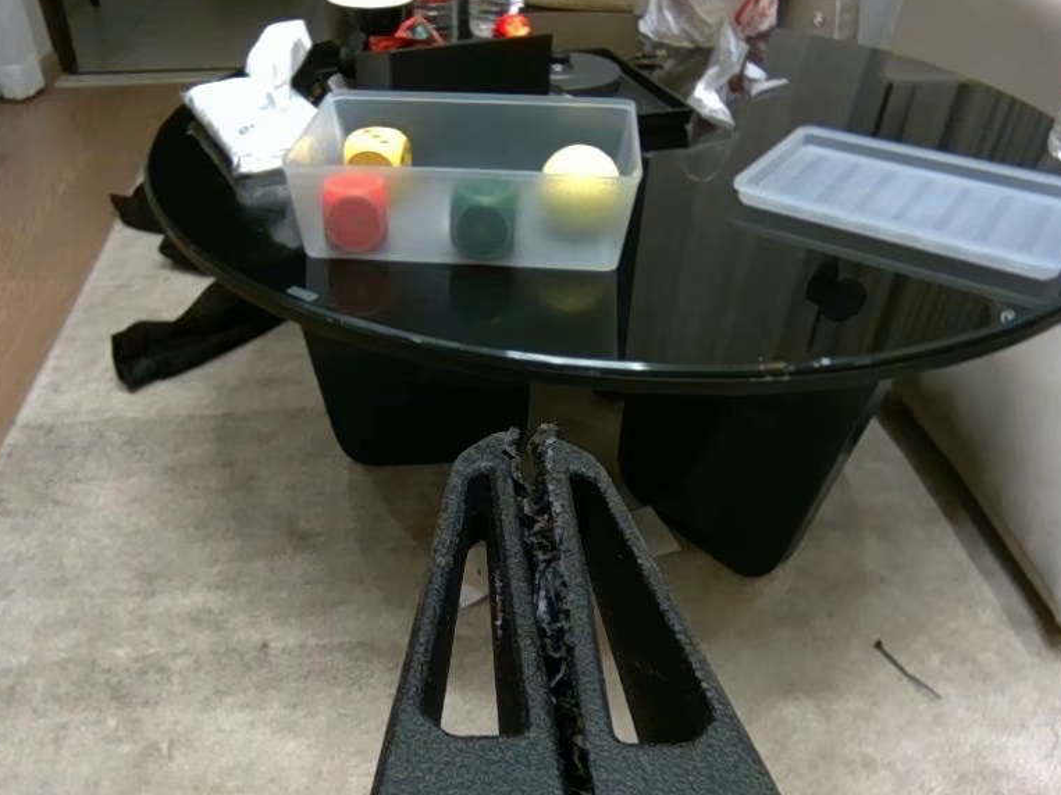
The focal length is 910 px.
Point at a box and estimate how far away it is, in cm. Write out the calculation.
Position in the image: (469, 207)
Edge pixels: (286, 172), (637, 186)
Apparent size = sqrt((637 - 286)^2 + (186 - 172)^2) = 351 px
Real size: about 24.8 cm
Depth = focal length * real size / apparent size = 910 * 24.8 / 351 = 64.3 cm
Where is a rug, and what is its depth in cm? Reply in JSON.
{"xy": [104, 774], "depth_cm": 82.8}
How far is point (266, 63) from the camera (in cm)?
82.8
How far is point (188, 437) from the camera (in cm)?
121.5
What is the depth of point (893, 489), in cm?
111.0
